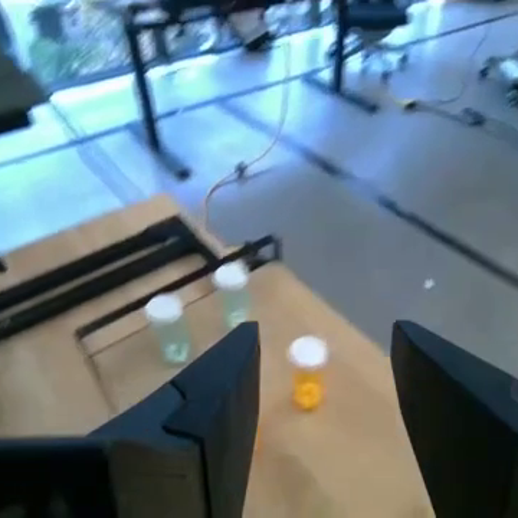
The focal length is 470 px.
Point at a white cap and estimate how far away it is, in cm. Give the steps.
Location: (307, 353)
Endpoints: (288, 352), (327, 352)
Apparent size = 327 - 288 = 39 px
Physical size ~ 2.7 cm
Depth = focal length * physical size / apparent size = 470 * 2.7 / 39 = 32.5 cm
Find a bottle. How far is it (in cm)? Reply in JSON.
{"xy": [163, 307], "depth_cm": 35.2}
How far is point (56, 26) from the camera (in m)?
3.144
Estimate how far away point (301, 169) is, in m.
2.583
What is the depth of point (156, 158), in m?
2.683
